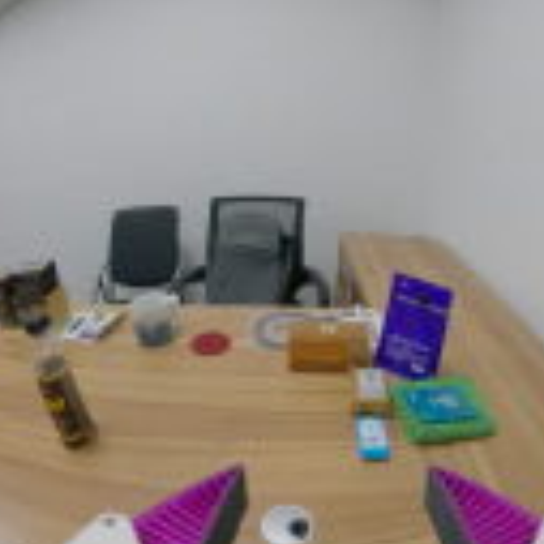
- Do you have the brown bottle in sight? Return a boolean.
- true
